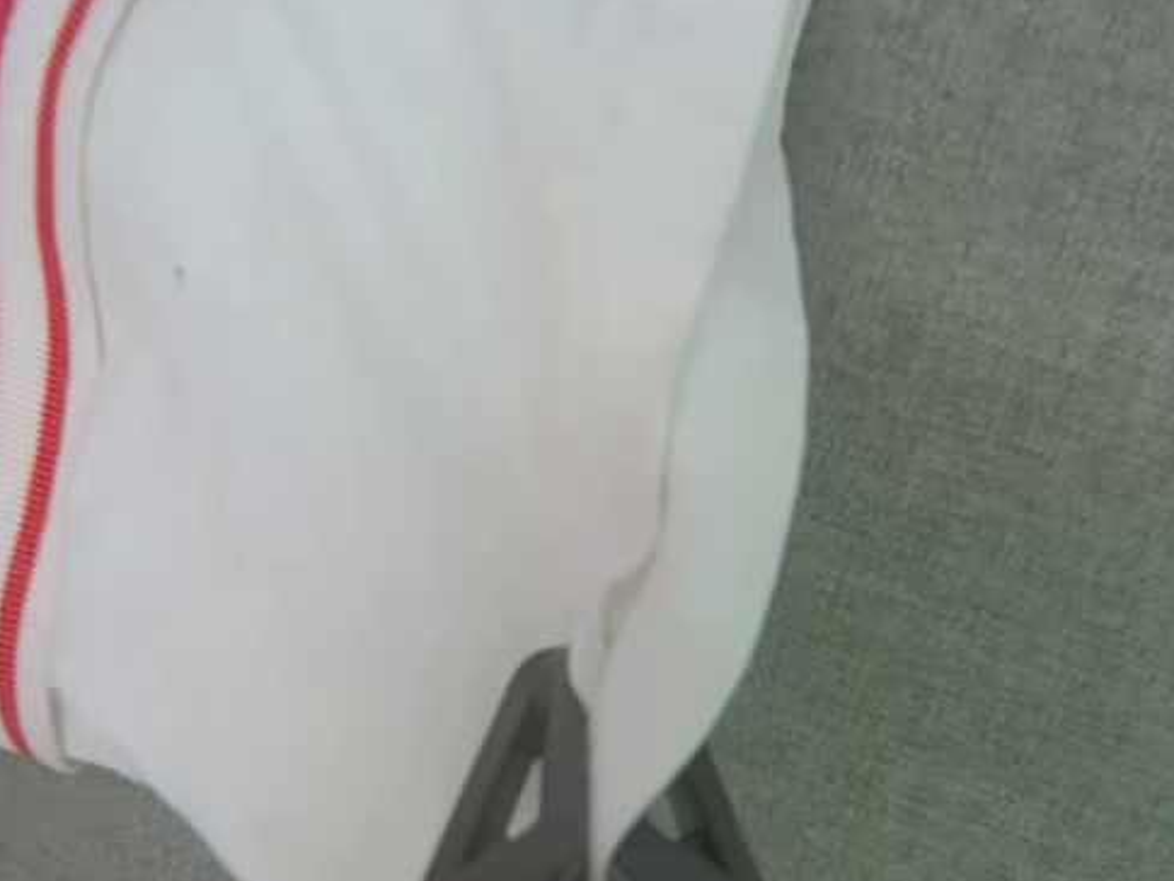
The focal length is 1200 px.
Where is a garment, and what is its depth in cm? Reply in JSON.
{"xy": [13, 59], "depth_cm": 14.4}
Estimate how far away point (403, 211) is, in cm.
12.7
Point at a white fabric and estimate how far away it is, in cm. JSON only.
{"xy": [434, 446], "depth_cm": 12.6}
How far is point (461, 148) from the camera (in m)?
0.12
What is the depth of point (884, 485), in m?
0.13
